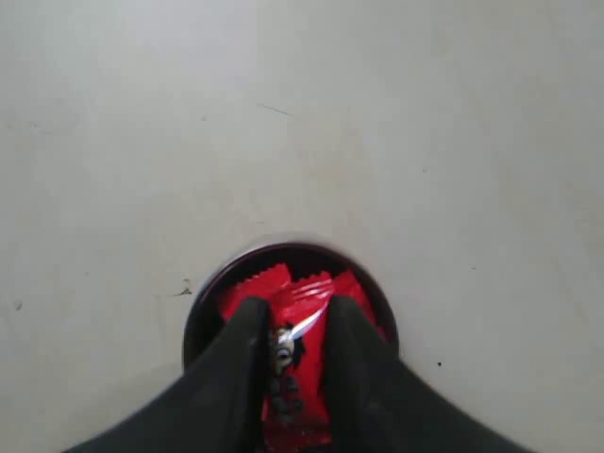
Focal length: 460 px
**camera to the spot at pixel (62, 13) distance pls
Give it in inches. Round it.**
9

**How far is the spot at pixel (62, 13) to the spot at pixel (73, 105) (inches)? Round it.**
2

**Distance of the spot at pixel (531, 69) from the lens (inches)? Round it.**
9

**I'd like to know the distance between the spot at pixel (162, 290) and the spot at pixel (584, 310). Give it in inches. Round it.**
8

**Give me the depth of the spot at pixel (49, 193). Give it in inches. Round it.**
9

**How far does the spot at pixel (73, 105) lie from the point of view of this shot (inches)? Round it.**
9

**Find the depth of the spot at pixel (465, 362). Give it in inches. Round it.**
9

